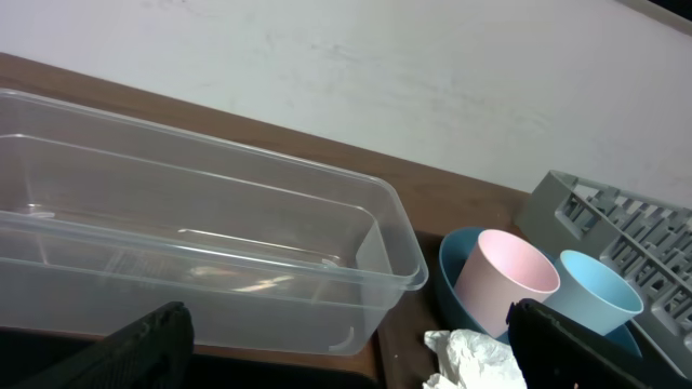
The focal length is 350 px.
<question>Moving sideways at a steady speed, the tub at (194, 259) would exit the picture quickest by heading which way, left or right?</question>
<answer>Left.</answer>
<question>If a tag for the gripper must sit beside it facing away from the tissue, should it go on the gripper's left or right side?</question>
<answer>Left.</answer>
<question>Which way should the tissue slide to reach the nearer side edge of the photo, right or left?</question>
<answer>Right.</answer>
